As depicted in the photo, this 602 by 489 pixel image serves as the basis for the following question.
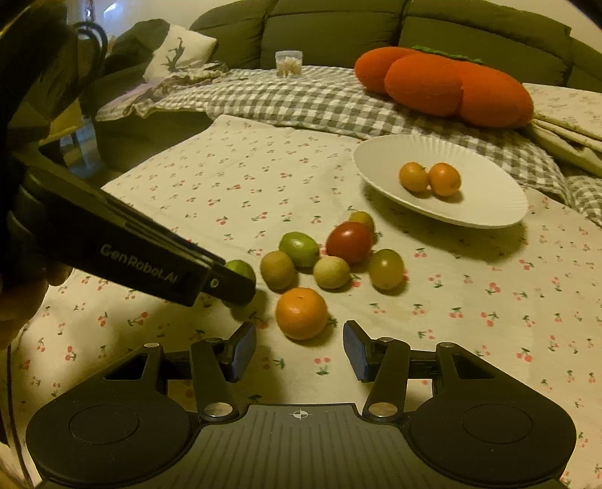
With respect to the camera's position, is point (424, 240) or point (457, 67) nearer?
point (424, 240)

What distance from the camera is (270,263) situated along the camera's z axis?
0.684 feet

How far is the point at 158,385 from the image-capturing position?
0.213ft

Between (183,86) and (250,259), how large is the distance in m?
0.888

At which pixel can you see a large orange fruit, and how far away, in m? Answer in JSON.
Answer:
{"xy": [301, 313], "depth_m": 0.172}

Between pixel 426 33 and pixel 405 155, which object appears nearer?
pixel 405 155

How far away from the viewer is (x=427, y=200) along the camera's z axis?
298mm

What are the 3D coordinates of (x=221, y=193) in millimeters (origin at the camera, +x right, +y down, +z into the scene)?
(-100, -82, 328)

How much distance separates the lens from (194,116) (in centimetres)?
60.6

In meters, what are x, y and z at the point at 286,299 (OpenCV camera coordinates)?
(-0.011, 0.026, 0.181)

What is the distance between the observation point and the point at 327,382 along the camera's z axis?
6.31 inches

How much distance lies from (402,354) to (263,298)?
139 millimetres

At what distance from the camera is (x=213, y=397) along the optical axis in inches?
2.44

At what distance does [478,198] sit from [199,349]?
33.7 centimetres

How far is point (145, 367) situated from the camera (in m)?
0.069

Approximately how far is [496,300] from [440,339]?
2.88 inches

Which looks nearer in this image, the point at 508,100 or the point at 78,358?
the point at 78,358

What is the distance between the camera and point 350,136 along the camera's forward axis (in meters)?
0.430
